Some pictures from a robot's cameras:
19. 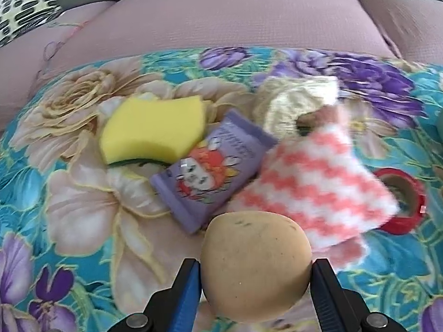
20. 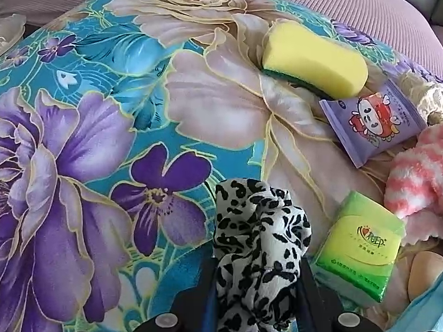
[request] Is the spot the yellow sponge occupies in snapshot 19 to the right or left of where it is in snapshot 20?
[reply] left
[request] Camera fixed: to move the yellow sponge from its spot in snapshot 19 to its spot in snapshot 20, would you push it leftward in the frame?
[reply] no
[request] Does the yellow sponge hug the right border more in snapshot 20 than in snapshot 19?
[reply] yes
